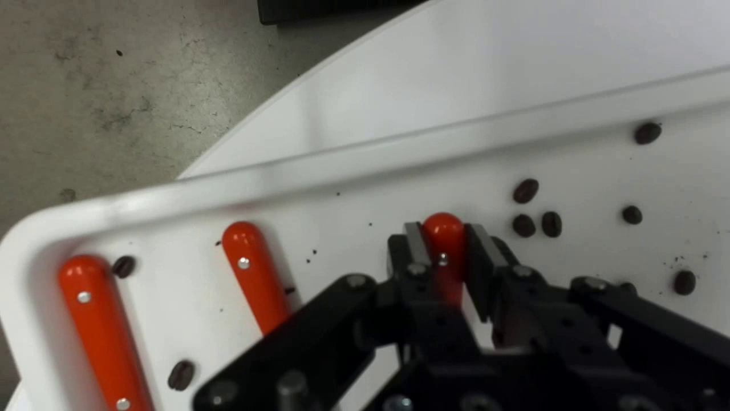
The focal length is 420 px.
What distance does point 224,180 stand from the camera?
0.152 m

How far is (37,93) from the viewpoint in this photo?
2.914 feet

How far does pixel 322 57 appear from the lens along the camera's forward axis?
898mm

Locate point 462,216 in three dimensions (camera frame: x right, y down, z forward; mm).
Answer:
(43, 5, 182)

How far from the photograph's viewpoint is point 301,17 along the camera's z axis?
2.680 feet

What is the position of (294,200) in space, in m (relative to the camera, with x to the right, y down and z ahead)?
(-0.029, -0.002, 0.176)

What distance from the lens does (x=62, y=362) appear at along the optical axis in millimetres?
169

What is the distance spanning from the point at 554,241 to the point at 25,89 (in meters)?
1.093

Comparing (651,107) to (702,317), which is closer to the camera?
(651,107)

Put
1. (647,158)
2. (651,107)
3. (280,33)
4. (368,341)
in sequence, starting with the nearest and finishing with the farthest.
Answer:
(368,341)
(651,107)
(647,158)
(280,33)

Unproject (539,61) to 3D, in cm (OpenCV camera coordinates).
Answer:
(7.4, -6.1, 17.7)

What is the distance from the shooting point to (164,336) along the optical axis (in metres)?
0.184

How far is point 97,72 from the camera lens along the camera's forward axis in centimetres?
88.8

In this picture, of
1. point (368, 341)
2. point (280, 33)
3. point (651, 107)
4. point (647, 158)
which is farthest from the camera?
point (280, 33)

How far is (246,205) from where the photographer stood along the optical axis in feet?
0.552

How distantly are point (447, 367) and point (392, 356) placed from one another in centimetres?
11.1

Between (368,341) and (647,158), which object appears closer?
(368,341)

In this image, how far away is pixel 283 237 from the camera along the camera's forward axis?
0.591ft

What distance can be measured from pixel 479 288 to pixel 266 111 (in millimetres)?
108

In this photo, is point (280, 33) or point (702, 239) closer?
point (702, 239)

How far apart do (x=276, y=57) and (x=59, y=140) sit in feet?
1.665

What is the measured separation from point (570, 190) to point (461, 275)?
0.064m

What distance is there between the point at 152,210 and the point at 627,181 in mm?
195
